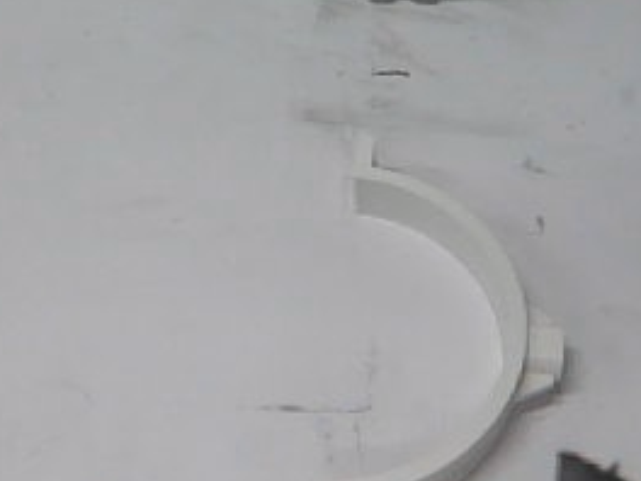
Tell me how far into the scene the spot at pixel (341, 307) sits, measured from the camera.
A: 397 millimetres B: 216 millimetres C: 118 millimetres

A

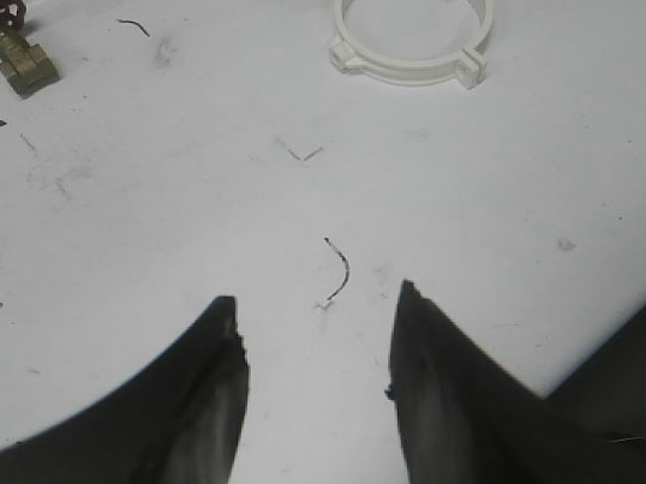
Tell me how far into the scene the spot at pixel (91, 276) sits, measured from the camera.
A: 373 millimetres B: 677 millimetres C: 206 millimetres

A

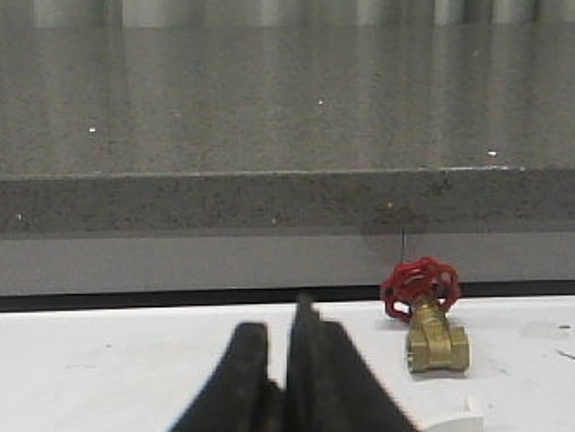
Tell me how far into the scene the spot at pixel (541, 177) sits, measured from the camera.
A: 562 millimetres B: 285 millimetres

A

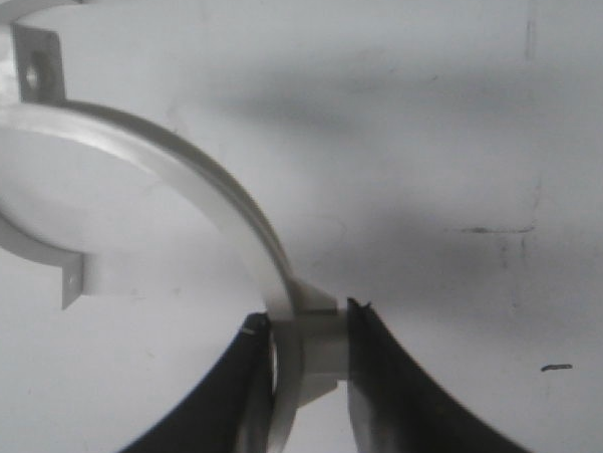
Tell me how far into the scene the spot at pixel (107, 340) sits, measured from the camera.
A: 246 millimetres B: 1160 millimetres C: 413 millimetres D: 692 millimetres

A

